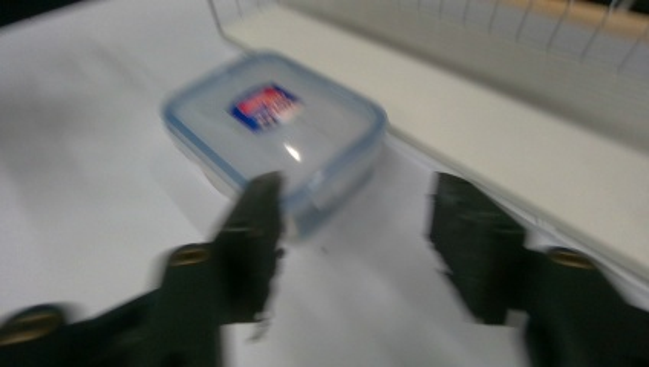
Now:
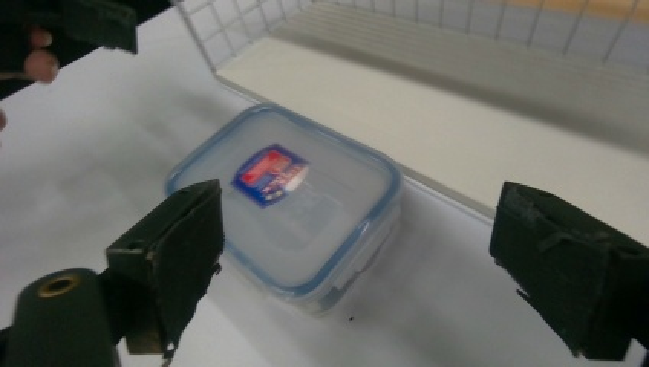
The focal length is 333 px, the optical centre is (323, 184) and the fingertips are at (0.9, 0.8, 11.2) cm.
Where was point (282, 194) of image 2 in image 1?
[273, 123]
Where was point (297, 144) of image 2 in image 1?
[293, 84]
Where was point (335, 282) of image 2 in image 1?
[316, 201]
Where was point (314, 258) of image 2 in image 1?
[298, 177]
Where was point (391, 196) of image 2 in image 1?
[374, 136]
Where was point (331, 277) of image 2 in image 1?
[312, 194]
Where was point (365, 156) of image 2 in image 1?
[354, 102]
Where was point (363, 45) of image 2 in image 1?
[365, 20]
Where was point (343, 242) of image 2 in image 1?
[326, 166]
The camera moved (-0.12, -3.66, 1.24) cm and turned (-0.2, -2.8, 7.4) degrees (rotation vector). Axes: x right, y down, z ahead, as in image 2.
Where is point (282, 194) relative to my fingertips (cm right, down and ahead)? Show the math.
Same point in image 1: (273, 123)
Lens distortion: small
Without the rotation = (273, 123) rotated by (0.2, 2.8, -7.4) degrees = (282, 128)
Shift in y = 128 - 194 = -66 px
Pixels from centre = 128 - 184 = -56 px
Depth = (focal length · move down - pixels from centre · move ahead) / shift = (333 · (-3.66) - (-56) · 1.24) / (-66) = (-1218.78 - (-69.44)) / (-66) = -1149.34 / (-66) = 17.4 cm
Right of the camera = (x - centre x) · depth / focal length = (282 - 323) · 17.4 / 333 = -2.1 cm
Down from the camera = (y - centre y) · depth / focal length = (194 - 184) · 17.4 / 333 = 0.5 cm
Offset = (right, down, depth) - fingertips = (-2.1, 0.5, 17.4) - (0.9, 0.8, 11.2) = (-3.0, -0.3, 6.2) cm
Is that point where the fingertips would close? no
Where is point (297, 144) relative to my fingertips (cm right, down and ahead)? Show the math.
Same point in image 1: (293, 84)
Lens distortion: small
Without the rotation = (293, 84) rotated by (0.2, 2.8, -7.4) degrees = (297, 87)
Shift in y = 87 - 144 = -57 px
Pixels from centre = 87 - 184 = -97 px
Depth = (focal length · move down - pixels from centre · move ahead) / shift = (333 · (-3.66) - (-97) · 1.24) / (-57) = (-1218.78 - (-120.28)) / (-57) = -1098.5 / (-57) = 19.3 cm
Right of the camera = (x - centre x) · depth / focal length = (297 - 323) · 19.3 / 333 = -1.5 cm
Down from the camera = (y - centre y) · depth / focal length = (144 - 184) · 19.3 / 333 = -2.3 cm
Offset = (right, down, depth) - fingertips = (-1.5, -2.3, 19.3) - (0.9, 0.8, 11.2) = (-2.4, -3.1, 8.1) cm
Is that point where the fingertips would close? no
